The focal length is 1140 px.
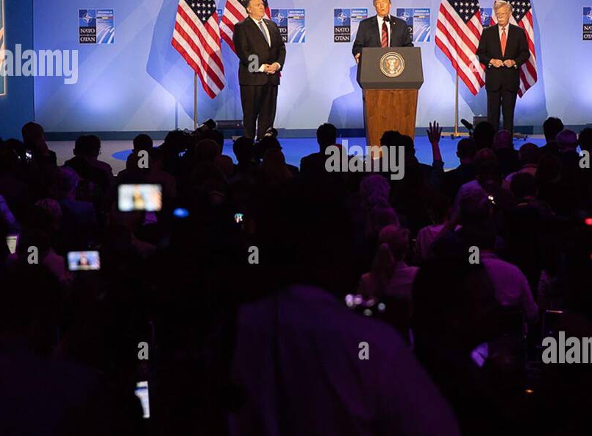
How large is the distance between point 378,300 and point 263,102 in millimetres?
10273

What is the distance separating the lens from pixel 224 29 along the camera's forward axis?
49.8ft

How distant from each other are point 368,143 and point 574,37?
4609 millimetres

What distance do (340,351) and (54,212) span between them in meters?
3.52

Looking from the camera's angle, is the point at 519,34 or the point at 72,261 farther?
the point at 519,34

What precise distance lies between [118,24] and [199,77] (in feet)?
4.68

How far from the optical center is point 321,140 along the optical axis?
27.5 feet

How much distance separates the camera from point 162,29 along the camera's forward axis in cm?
1585

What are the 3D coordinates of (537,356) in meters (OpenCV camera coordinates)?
(1.21, 0.69, 5.68)

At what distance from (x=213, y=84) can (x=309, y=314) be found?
1317cm

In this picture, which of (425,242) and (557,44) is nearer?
(425,242)

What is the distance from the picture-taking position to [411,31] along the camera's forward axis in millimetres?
15758

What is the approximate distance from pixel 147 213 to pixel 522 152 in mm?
2799

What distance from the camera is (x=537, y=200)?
19.9ft

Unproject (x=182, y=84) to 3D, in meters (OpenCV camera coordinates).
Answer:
(-1.57, -1.85, 15.92)

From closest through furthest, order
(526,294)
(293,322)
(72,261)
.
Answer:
(293,322)
(72,261)
(526,294)

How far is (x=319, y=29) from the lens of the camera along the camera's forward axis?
52.2 feet

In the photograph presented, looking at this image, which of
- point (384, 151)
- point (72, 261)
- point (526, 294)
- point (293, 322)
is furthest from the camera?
point (384, 151)

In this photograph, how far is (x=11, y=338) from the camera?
2.84 m

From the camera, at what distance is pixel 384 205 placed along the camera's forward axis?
5.83m

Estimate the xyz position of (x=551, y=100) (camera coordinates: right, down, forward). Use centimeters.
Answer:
(360, -165, 1592)

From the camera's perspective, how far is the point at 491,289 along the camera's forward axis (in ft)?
11.8

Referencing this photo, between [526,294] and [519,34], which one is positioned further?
[519,34]
